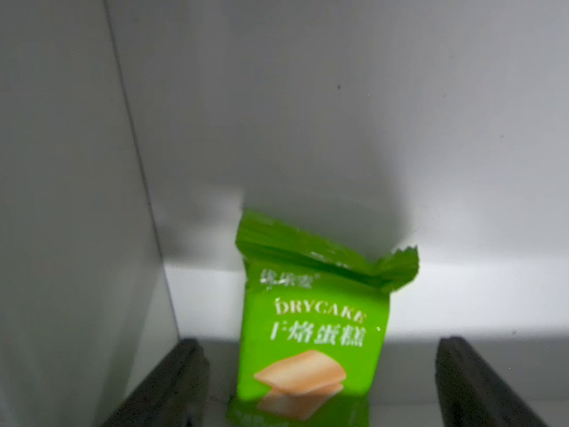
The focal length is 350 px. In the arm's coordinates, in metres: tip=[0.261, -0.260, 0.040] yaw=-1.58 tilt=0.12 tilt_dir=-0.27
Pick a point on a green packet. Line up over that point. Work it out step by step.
Green packet: pixel (317, 291)
Going straight down, the gripper lands at: (308, 341)
Gap right in the picture: about 0.003 m
Gap up in the picture: about 0.016 m
Picture right, in the arm's axes = (cos(yaw), sin(yaw)) = (cos(-1.58), sin(-1.58)) = (-0.009, -1.000)
Picture up, in the arm's axes = (-sin(yaw), cos(yaw)) = (1.000, -0.009)
Move = gap right * picture right + gap up * picture up = 0.003 * (-0.009, -1.000) + 0.016 * (1.000, -0.009) = (0.016, -0.003) m
Goal = tip + move = (0.261, -0.260) + (0.016, -0.003) = (0.277, -0.263) m
Length of the move = sqrt(0.016^2 + (-0.003)^2) = 0.016 m
Lined up to begin with (within 0.02 m)? 0.016 < 0.02, so yes
